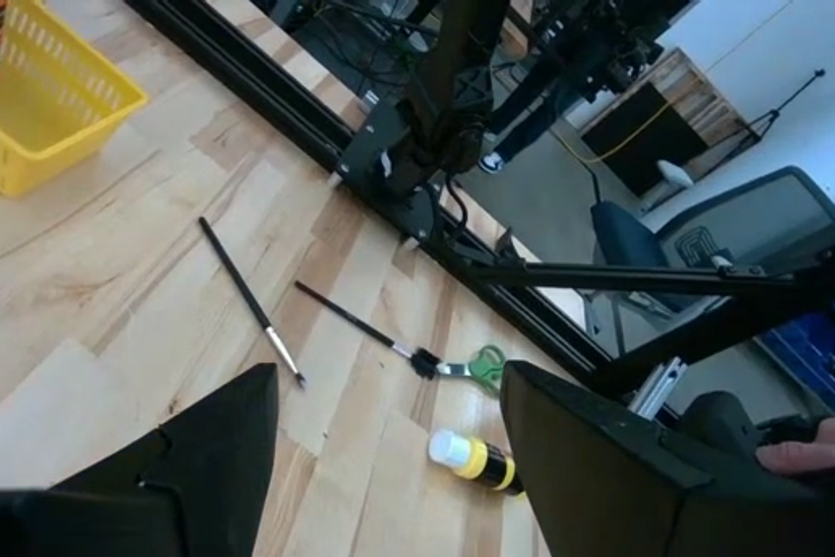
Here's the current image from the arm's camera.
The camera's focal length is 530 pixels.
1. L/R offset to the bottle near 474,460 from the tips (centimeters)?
Close to 8.7 cm to the right.
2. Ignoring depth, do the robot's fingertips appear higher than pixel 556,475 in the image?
Yes.
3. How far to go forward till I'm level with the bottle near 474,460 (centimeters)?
25.0 cm or so.
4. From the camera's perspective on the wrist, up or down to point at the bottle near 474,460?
Move down in the image.
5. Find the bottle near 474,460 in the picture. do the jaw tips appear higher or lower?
The jaw tips are higher in the picture.
